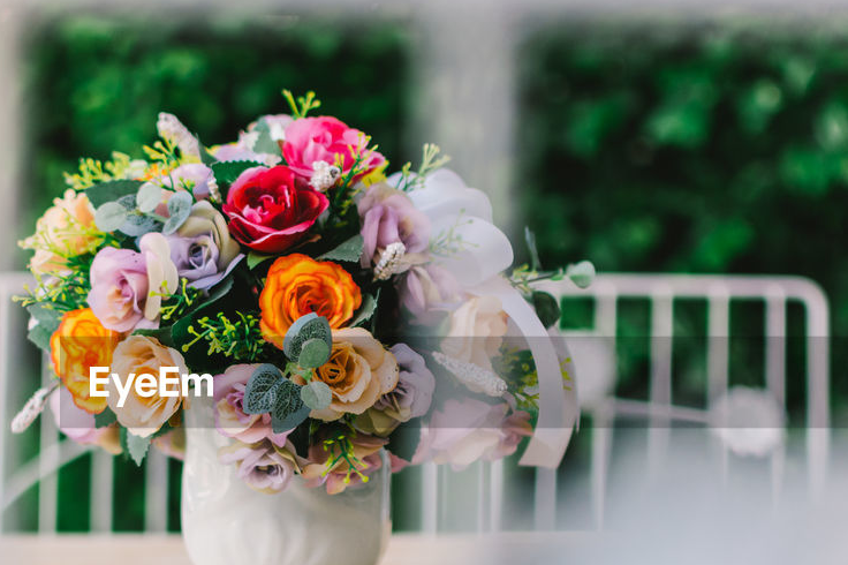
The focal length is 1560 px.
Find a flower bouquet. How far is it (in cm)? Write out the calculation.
Location: (290, 354)
Endpoints: (82, 164), (551, 465)
Span in pixels = √((551 − 82)² + (465 − 164)²) = 557 px
Actual span ≈ 30.0 cm
Depth = focal length × actual span / span in pixels = 1560 × 30.0 / 557 = 84.0 cm
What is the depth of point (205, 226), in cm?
83.1
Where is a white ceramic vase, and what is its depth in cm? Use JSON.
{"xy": [280, 559], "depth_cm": 87.9}
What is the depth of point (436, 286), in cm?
83.4
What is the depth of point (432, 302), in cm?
83.4
